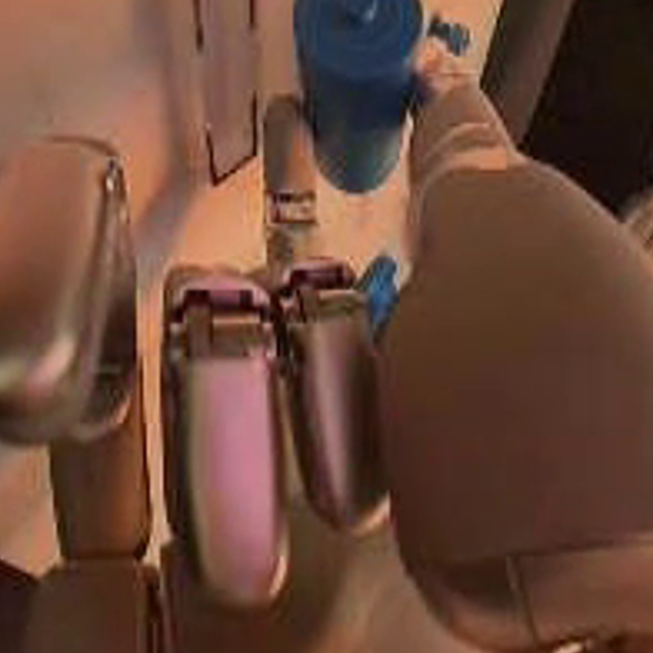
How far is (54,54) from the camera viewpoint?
82 millimetres

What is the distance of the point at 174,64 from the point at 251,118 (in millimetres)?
28

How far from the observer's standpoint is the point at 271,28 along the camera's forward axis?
111 mm

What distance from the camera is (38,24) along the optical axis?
2.97 inches

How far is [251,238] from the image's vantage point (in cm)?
18.2

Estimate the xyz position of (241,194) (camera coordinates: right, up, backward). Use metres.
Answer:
(-0.032, 0.038, -0.162)

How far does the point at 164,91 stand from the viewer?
0.111 metres

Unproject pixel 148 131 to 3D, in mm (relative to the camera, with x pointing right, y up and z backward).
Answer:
(-50, 41, -115)

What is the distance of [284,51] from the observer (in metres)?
0.120

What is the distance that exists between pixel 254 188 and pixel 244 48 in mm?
60

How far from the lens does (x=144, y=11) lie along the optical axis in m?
0.093

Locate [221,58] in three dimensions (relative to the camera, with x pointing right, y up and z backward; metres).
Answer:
(-0.029, 0.054, -0.106)

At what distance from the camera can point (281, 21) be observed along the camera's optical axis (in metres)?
0.111

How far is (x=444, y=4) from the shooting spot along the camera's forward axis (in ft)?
0.654
